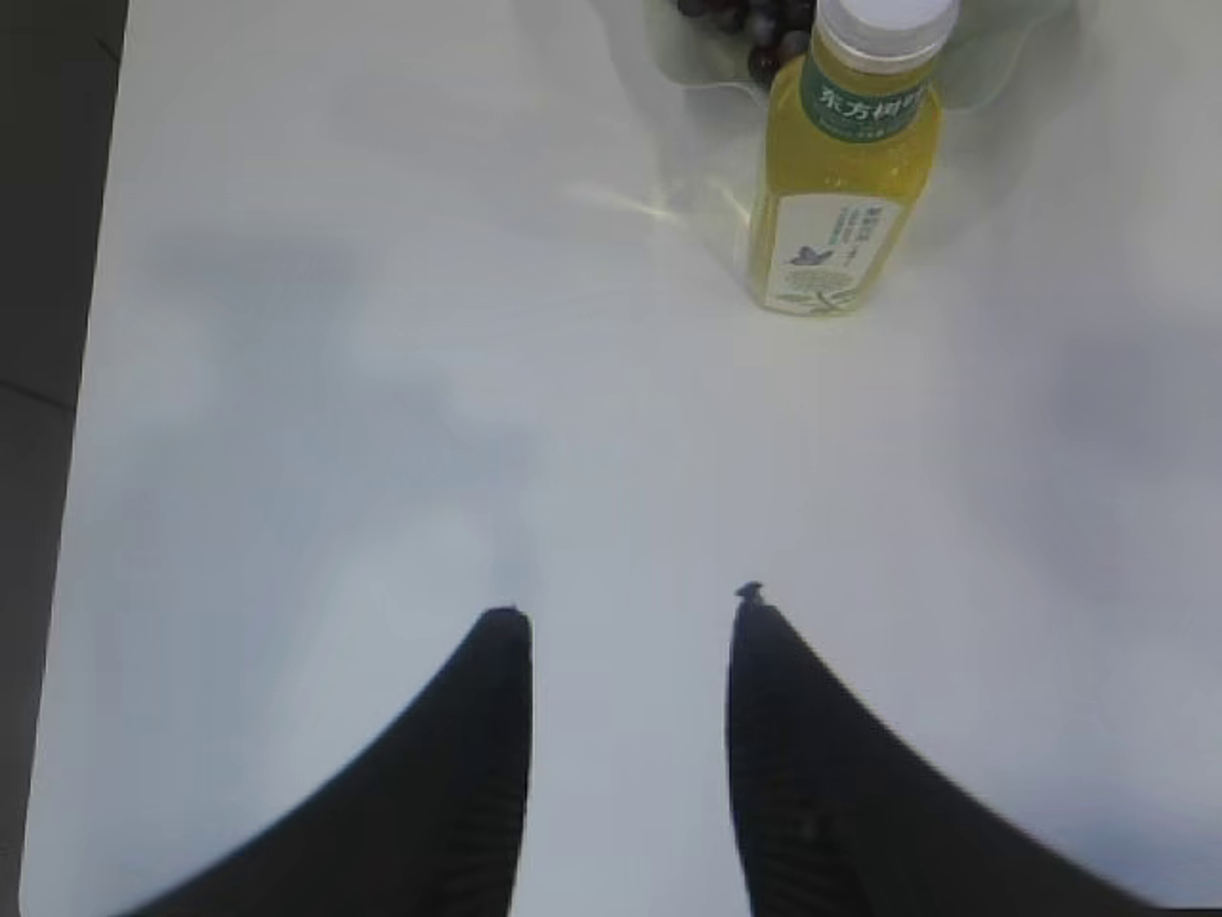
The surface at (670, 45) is 1.3 inches above the table.
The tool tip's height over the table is 12.5 inches.
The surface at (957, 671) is 0.0 inches above the table.
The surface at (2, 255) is 0.7 inches above the table.
